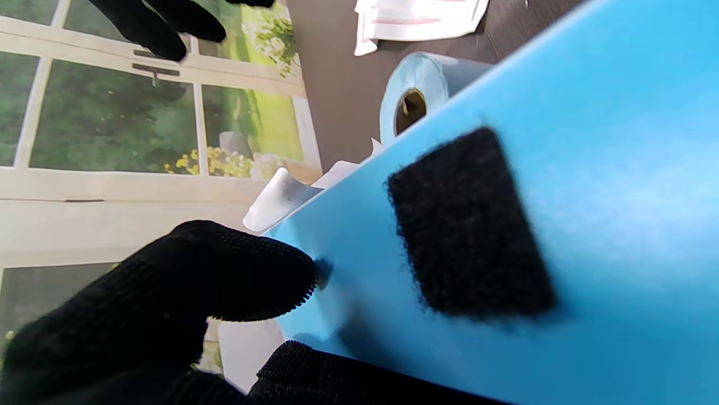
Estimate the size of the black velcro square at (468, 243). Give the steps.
Actual span ~ 3.3 cm
Opposite edges: (434, 148), (496, 318)
Span in the image = sqrt((496 - 434)**2 + (318 - 148)**2) = 181 px
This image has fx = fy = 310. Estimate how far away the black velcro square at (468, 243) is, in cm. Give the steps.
Distance = focal length * actual span / span in the image = 310 * 3.3 / 181 = 5.7 cm
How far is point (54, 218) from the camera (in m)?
0.361
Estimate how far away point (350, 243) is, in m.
0.083
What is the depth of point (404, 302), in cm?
7.2
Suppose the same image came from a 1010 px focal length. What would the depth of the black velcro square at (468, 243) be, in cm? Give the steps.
Distance = focal length * actual span / span in the image = 1010 * 3.3 / 181 = 18.4 cm
